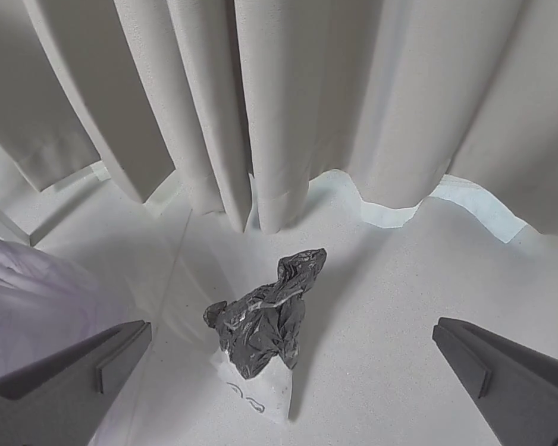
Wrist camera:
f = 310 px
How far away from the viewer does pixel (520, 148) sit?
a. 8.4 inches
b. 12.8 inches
b.
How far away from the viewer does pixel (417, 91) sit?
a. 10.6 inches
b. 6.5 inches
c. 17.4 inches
a.
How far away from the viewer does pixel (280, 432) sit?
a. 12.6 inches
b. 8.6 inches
a.
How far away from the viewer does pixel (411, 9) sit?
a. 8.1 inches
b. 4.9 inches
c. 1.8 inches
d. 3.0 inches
a.
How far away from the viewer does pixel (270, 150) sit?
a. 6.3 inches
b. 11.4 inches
b.
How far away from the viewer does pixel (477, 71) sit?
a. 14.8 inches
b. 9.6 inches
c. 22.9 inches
b.
